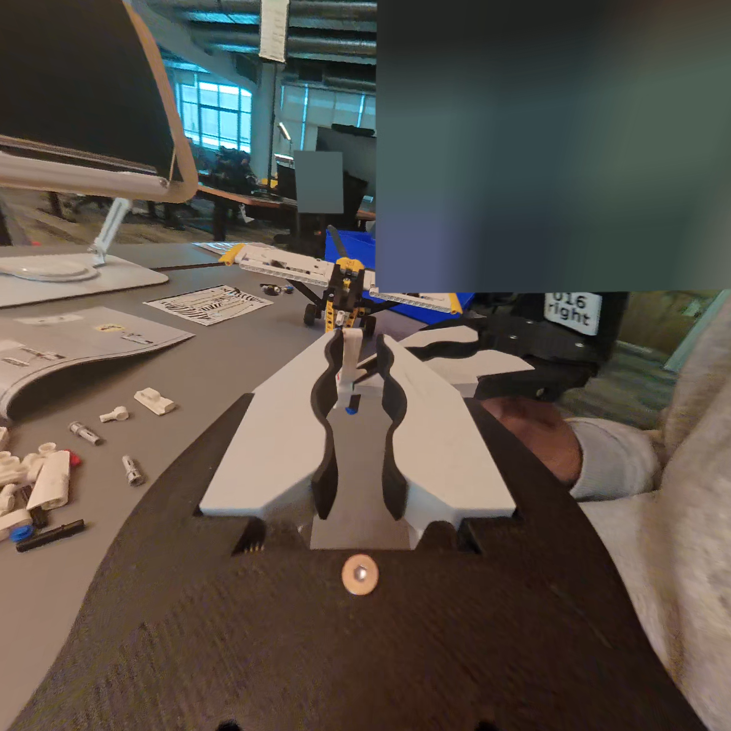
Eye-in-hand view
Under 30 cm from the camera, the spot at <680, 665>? yes
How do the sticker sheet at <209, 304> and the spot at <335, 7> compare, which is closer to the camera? the sticker sheet at <209, 304>
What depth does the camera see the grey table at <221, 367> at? 31.5 cm
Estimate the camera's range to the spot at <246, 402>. 9.2 cm
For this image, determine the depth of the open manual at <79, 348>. 26.4 cm
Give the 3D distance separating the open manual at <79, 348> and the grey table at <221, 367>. 11.2 cm
